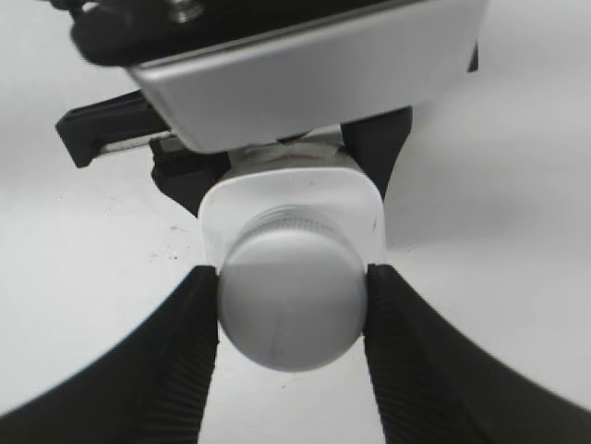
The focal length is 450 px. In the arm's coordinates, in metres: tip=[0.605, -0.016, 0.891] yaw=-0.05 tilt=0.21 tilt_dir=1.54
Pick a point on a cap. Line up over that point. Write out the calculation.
Cap: at (291, 310)
Going straight down, the gripper lands at: (293, 300)
Error right in the image ≈ 0.000 m
Error up in the image ≈ 0.003 m
Image right, in the arm's axes = (cos(yaw), sin(yaw)) = (cos(-0.05), sin(-0.05)) = (0.999, -0.050)
Image up, in the arm's axes = (-sin(yaw), cos(yaw)) = (0.050, 0.999)
Move = error right * image right + error up * image up = 0.000 * (0.999, -0.050) + 0.003 * (0.050, 0.999) = (0.000, 0.003) m
New position = tip + move = (0.605, -0.016) + (0.000, 0.003) = (0.605, -0.013) m
Distance to move = sqrt(0.000^2 + 0.003^2) = 0.003 m
Lined up to begin with (within 0.02 m)? 0.003 < 0.02, so yes
